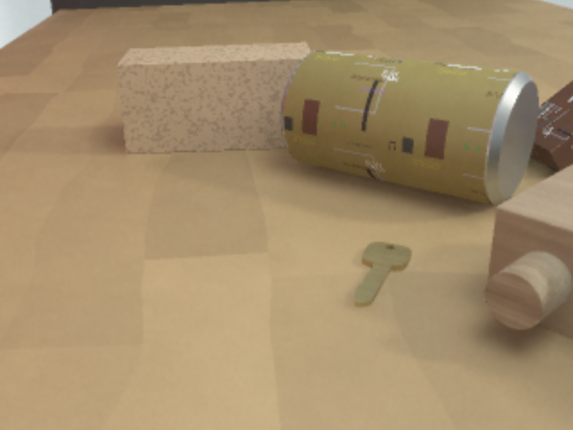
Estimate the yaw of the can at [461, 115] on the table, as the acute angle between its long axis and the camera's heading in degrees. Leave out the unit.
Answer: 55
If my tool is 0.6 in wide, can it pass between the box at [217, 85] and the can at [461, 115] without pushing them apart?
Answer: no
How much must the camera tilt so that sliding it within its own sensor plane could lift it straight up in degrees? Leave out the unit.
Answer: 25
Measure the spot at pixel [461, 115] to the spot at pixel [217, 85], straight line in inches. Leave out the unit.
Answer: 6.2
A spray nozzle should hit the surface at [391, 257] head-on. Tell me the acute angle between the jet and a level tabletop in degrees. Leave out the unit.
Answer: 89
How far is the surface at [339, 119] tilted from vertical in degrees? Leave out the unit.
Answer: 12
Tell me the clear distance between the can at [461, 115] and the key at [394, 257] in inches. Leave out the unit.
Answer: 2.0
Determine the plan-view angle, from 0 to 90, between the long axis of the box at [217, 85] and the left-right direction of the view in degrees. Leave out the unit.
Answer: 4
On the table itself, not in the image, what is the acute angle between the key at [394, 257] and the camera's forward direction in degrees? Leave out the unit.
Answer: 23
